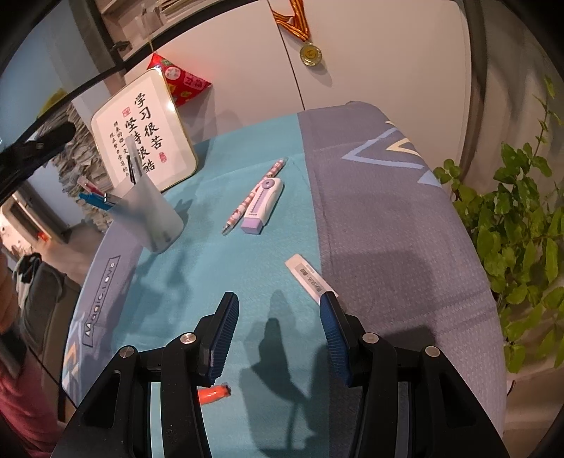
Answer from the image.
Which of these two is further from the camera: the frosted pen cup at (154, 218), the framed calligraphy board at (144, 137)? The framed calligraphy board, I'd say.
